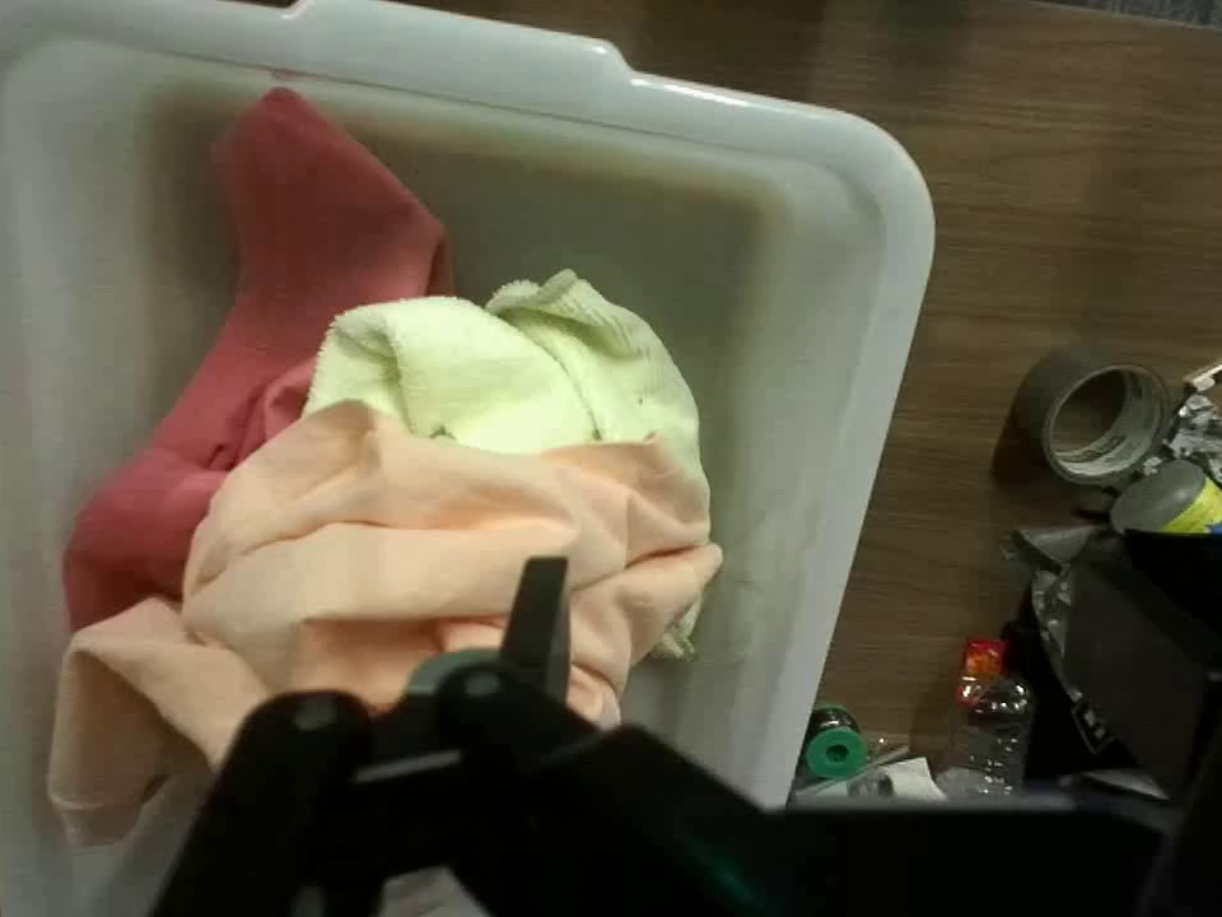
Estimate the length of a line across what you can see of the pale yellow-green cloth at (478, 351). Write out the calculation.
Actual span ~ 12.0 cm
Endpoints: (330, 327), (688, 387)
Apparent span = sqrt((688 - 330)**2 + (387 - 327)**2) = 363 px
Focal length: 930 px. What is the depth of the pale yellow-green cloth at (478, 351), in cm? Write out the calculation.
Distance from the camera = focal length * actual span / apparent span = 930 * 12.0 / 363 = 30.7 cm
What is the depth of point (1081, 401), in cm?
67.7
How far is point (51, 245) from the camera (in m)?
0.279
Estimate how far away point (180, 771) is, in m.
0.367
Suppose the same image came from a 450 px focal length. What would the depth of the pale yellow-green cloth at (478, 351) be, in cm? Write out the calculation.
Distance from the camera = focal length * actual span / apparent span = 450 * 12.0 / 363 = 14.9 cm
